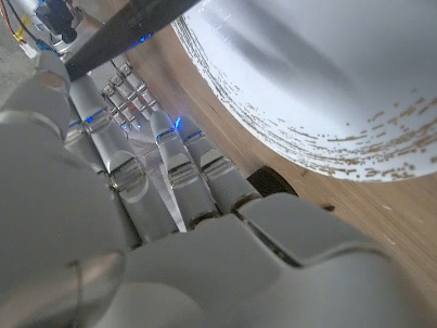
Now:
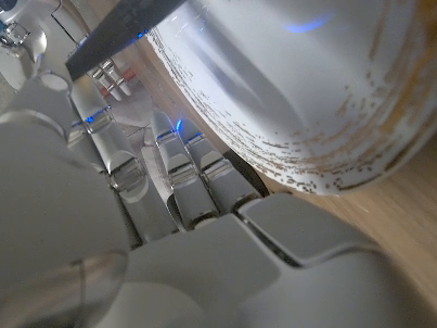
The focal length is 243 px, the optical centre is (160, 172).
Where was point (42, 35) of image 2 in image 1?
hidden
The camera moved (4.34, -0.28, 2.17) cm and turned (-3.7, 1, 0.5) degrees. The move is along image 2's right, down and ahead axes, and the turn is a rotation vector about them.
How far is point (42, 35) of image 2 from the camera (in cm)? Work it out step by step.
In image 1: hidden, so can't triangulate
Depth ≈ 31.3 cm
